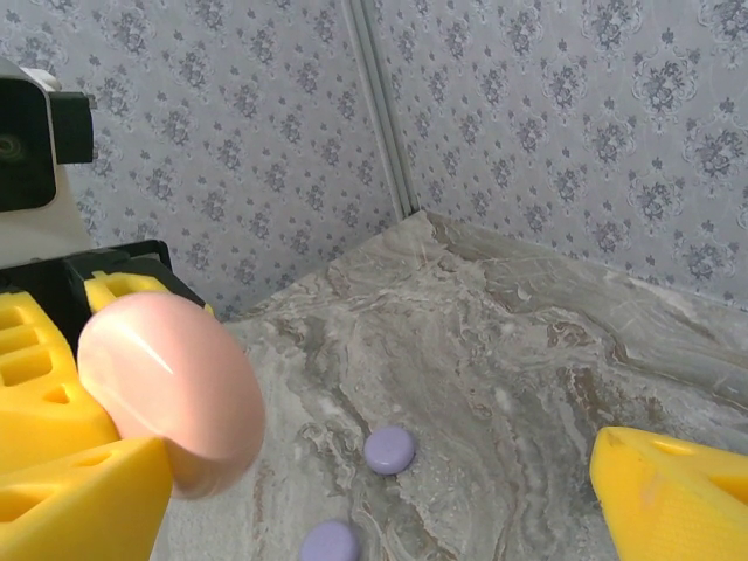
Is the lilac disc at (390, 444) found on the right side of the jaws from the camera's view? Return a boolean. True
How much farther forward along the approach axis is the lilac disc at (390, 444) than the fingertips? It's 0.259 m.
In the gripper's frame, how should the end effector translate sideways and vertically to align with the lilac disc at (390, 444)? The gripper should go 0.012 m right and 0.265 m down.
